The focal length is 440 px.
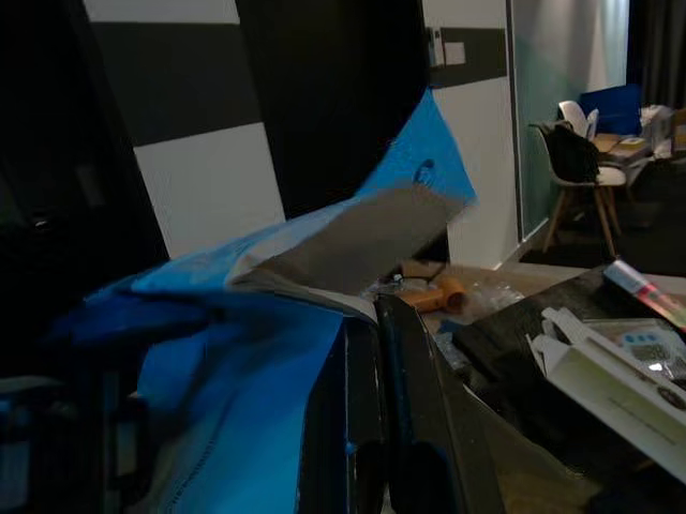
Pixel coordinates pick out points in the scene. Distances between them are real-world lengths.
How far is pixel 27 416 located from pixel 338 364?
0.133m

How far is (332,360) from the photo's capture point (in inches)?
3.16

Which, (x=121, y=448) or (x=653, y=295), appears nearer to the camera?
(x=121, y=448)

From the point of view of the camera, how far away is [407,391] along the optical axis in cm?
7.1

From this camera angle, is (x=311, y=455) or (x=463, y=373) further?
(x=463, y=373)

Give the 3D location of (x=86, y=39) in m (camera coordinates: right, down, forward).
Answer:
(-0.477, -0.398, 0.812)

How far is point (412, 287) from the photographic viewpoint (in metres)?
0.738

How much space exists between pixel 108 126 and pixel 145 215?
0.187 meters

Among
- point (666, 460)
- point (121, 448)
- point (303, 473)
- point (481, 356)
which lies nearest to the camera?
point (303, 473)

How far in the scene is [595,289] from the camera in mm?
451

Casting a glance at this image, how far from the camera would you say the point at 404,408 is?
69mm

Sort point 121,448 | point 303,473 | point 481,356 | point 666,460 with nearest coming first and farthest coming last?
point 303,473 < point 121,448 < point 666,460 < point 481,356

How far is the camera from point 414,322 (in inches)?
3.42

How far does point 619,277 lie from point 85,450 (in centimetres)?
47.1

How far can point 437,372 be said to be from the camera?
0.249 ft

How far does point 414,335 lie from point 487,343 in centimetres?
35.3

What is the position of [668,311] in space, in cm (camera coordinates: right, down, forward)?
(30.2, 5.5, 39.8)

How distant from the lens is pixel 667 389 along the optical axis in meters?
0.330

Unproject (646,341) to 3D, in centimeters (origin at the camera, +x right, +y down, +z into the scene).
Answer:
(26.2, 7.7, 37.0)

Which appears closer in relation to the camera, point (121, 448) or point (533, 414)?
point (121, 448)

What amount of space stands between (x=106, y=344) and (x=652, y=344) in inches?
16.12

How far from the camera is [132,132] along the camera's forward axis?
2.900ft

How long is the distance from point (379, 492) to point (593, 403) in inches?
12.29
